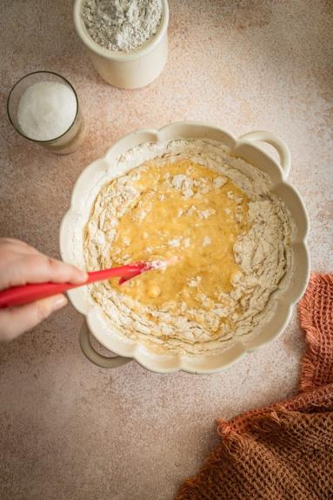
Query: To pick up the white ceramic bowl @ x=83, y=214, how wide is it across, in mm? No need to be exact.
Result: 271 mm
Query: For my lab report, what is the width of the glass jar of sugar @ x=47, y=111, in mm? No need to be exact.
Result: 80 mm
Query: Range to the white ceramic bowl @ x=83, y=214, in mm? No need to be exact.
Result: 751 mm
